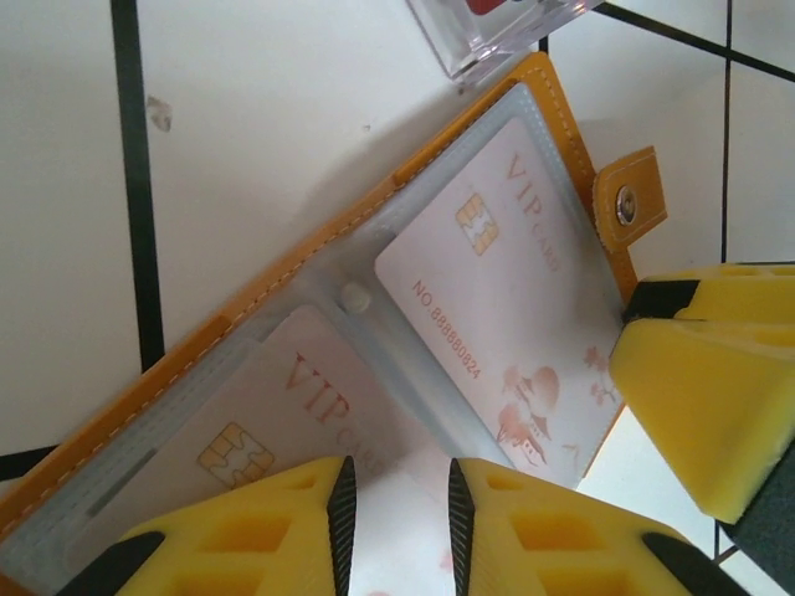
<question>Per the end effector's camera, does it need to go up or down to point at the card holder at <327, 273>?
(A) down
(B) up</question>
<answer>B</answer>
<question>Estimate the distance between the fingertips and the white credit card at <498, 272>.
(A) 5.0 centimetres
(B) 1.1 centimetres
(C) 2.3 centimetres</question>
<answer>A</answer>
<question>In this wrist-cam shot, is the card holder at <327, 273> on the left or the right side of the fingers?
(A) right
(B) left</question>
<answer>B</answer>
<question>How far in front of the tool tip does the card holder at <327, 273> sit along the tool axis, ignoring sideways offset? Measure in cm.</question>
<answer>1.6 centimetres</answer>
